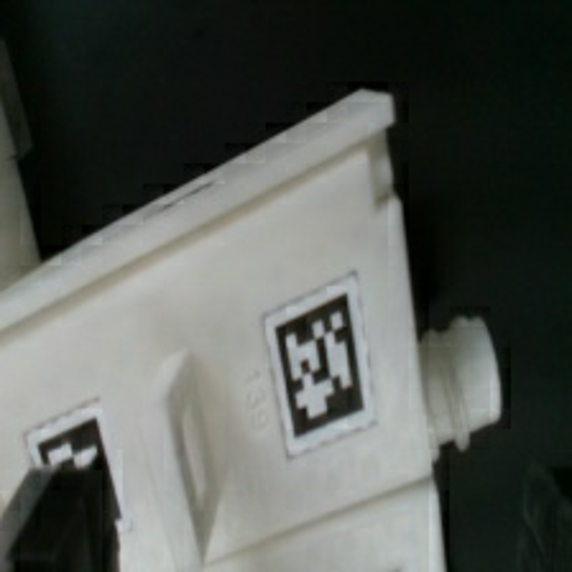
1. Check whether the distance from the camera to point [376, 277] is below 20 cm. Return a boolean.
True
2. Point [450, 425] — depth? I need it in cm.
12.9
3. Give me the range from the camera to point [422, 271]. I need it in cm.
16.2
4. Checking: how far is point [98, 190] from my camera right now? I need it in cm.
16.3
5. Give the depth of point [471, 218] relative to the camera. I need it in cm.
15.8
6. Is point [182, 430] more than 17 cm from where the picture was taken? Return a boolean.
False
